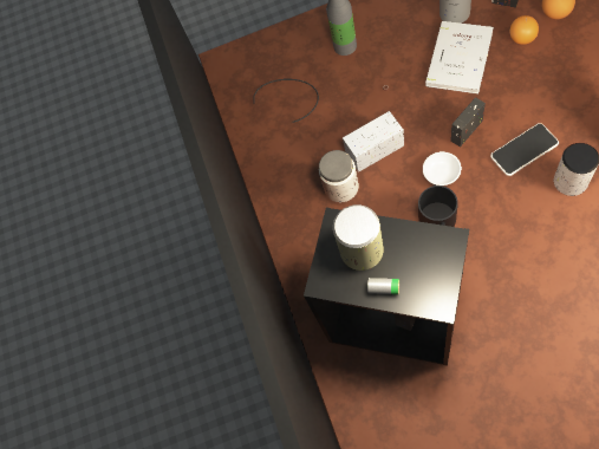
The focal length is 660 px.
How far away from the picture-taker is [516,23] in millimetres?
1588

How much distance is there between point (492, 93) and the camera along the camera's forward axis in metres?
1.586

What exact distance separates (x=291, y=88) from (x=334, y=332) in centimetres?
65.4

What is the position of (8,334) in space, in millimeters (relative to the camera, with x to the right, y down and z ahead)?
(-1061, 405, 2437)

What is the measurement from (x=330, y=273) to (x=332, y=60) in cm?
77.1

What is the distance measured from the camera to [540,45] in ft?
5.307

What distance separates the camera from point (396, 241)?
1.126 m

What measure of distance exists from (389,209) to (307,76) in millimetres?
435

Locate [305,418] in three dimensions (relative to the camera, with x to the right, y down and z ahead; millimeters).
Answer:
(9, 295, 990)

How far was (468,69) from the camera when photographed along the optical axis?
160.6cm

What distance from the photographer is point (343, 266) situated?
1125mm

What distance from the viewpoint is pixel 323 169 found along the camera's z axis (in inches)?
57.24

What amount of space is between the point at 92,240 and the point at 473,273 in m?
1.618

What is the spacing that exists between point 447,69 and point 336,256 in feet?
2.343

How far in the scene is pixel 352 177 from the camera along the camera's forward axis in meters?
1.463

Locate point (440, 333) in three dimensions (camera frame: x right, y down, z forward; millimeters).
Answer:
(295, 229, 1362)

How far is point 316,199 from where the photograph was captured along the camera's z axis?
5.097 ft
